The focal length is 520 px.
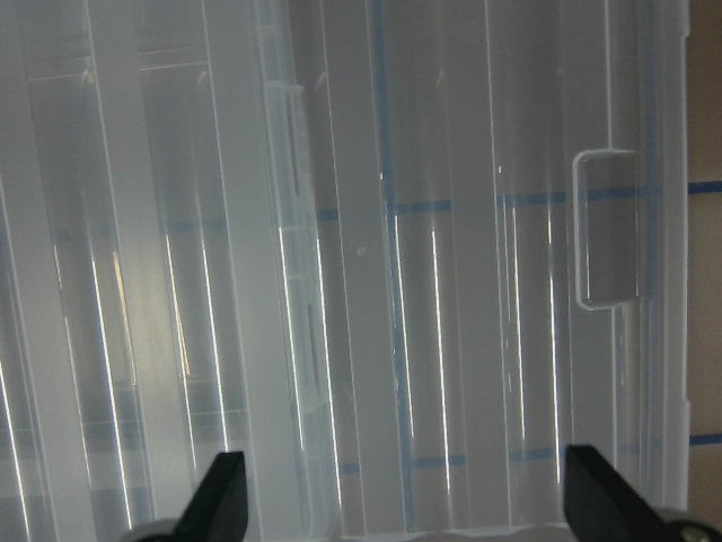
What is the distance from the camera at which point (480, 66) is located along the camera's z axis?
44.8 centimetres

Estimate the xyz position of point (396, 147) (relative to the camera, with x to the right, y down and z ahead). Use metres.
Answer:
(0.029, -0.107, 0.456)

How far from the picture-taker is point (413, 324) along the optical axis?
1.569 ft

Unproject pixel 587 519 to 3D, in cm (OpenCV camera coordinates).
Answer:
(5.6, 6.2, 13.1)

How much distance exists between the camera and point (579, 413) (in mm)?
492

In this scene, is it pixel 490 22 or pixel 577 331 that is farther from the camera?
pixel 577 331

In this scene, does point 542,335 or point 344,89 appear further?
point 542,335

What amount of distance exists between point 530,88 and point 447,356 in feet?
0.809

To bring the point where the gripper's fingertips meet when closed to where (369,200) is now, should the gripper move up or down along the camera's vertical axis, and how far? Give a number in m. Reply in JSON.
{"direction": "up", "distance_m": 0.120}

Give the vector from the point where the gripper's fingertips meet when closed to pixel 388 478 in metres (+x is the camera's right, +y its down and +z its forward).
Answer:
(0.012, 0.139, 0.337)

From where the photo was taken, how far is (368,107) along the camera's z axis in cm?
45.1

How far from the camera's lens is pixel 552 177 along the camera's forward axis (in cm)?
46.2

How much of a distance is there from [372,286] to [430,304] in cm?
5.5

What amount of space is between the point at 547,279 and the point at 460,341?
96 mm

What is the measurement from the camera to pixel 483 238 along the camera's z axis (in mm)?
469

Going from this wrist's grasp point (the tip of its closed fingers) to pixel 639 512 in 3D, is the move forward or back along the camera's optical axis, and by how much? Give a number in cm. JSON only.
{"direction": "back", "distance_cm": 4.8}

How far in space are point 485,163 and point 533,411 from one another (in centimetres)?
23.4

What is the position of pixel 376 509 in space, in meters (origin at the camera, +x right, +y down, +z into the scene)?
(0.012, 0.228, 0.501)

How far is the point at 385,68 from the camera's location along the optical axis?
1.466 feet

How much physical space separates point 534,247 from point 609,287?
0.079 metres

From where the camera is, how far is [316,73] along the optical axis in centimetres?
44.5

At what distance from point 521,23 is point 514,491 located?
425 millimetres

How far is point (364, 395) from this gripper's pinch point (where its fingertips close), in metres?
0.331

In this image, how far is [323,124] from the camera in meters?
0.452
